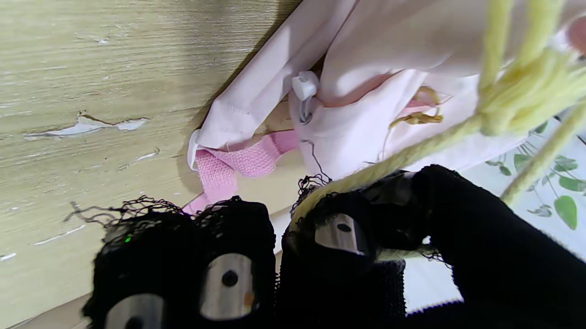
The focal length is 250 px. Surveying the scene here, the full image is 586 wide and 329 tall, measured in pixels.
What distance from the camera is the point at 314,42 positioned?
0.476ft

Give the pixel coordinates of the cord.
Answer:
(412, 153)

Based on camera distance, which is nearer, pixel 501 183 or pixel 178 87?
pixel 178 87

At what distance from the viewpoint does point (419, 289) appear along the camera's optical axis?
47.4 cm

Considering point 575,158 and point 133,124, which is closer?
point 133,124

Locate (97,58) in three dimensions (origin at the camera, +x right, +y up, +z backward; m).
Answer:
(-0.082, 0.045, -0.106)

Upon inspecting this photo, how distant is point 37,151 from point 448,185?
19.0 centimetres

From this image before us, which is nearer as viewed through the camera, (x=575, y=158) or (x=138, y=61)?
(x=138, y=61)

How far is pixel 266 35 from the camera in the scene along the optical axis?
13.8 cm

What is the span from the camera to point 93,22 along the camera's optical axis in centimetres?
9.5

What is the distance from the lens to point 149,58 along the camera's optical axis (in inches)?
4.61

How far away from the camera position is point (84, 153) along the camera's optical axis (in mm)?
146

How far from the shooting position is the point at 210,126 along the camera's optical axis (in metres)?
0.173

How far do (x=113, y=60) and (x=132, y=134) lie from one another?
5.3 cm

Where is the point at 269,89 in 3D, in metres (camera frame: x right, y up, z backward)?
(-0.013, 0.050, -0.166)

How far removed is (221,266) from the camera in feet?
0.199

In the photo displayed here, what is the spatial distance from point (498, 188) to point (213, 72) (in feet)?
2.863

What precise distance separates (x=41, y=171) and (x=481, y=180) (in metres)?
0.905
